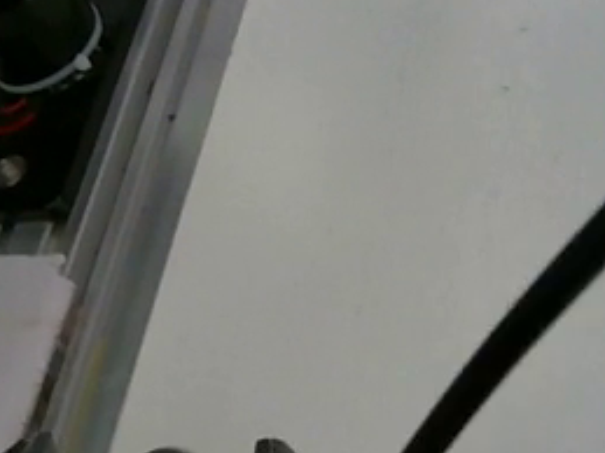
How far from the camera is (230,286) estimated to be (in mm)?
380

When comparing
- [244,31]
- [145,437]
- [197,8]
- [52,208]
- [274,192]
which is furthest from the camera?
[197,8]

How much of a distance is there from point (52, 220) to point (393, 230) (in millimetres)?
166

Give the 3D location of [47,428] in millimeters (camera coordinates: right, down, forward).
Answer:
(-106, 83, 365)

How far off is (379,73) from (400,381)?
0.159 m

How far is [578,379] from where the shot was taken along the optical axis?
1.026 feet

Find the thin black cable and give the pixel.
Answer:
(568, 279)

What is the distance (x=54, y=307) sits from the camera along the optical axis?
1.306 feet

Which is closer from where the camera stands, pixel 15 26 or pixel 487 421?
pixel 487 421

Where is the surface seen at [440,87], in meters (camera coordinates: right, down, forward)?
(0.058, -0.058, 0.414)

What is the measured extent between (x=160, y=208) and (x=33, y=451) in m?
0.301

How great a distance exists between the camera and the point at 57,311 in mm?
396

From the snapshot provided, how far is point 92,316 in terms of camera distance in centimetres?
39.3

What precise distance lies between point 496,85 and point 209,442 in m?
0.193

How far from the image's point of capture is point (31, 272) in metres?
0.416

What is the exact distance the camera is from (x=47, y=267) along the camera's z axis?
1.361 feet

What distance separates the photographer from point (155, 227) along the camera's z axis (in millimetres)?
415

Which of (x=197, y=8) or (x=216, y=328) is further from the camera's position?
(x=197, y=8)
